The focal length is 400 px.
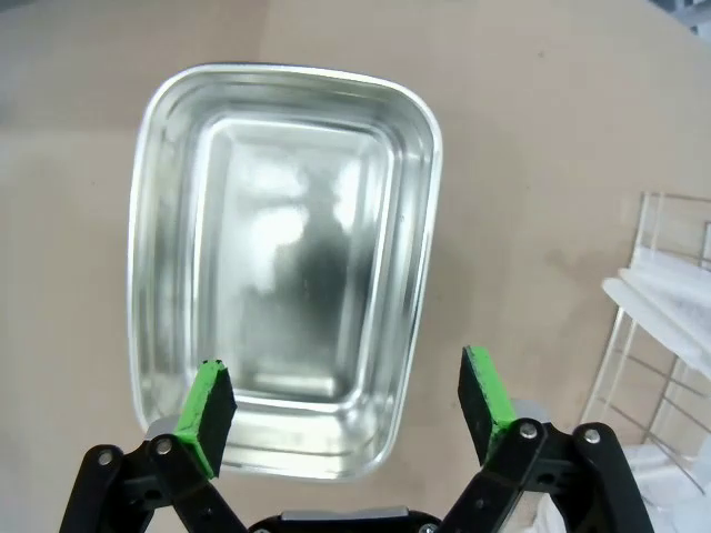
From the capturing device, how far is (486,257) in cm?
22.6

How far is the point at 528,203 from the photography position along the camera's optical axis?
0.737 ft

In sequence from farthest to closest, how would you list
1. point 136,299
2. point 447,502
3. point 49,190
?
point 447,502
point 49,190
point 136,299

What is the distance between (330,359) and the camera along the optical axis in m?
0.227

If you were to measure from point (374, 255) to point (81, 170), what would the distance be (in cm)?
18.9

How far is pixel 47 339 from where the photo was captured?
0.215 meters

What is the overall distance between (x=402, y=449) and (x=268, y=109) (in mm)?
216

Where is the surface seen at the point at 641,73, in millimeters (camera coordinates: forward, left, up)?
(221, -209, 148)

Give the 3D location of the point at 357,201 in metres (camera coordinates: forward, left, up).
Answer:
(0.214, 0.002, 0.039)

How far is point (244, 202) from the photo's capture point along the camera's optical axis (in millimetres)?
212

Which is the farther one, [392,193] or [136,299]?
[392,193]

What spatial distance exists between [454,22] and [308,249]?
6.44 inches

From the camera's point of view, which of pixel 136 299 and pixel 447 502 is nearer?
pixel 136 299

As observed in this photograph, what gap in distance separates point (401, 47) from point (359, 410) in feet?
0.701

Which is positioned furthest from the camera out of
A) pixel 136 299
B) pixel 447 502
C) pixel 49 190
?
pixel 447 502

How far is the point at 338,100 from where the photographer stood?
0.627 feet

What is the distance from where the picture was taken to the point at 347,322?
0.224 meters

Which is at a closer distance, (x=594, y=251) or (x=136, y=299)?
(x=136, y=299)

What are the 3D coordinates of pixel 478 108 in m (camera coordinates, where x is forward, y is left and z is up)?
(0.215, -0.069, 0.097)

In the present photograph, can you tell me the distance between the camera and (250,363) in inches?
8.84

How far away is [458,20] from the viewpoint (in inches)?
8.17

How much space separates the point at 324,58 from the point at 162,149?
4.03 inches

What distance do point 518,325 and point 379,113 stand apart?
0.487 feet
